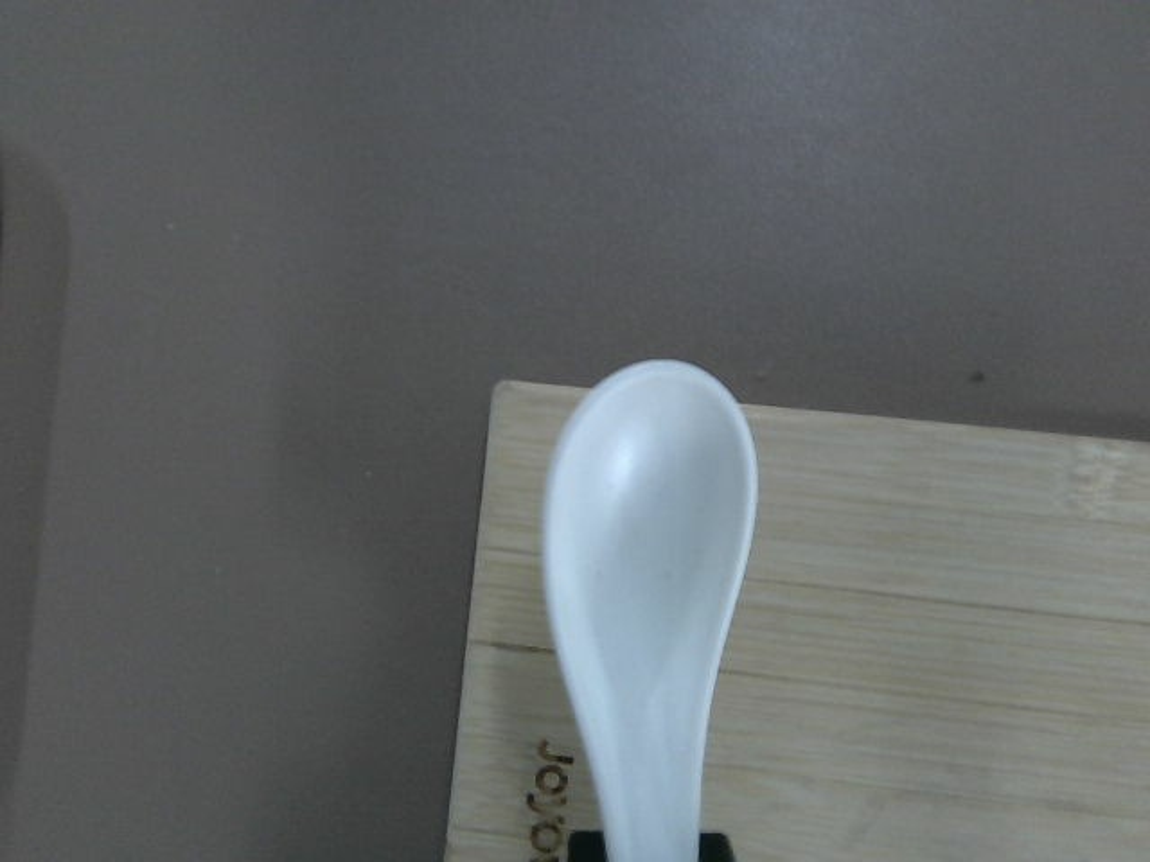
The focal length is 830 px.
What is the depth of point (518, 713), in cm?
19.9
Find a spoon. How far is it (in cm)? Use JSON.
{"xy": [653, 483], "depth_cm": 16.1}
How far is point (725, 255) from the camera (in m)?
0.22
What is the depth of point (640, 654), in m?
0.15
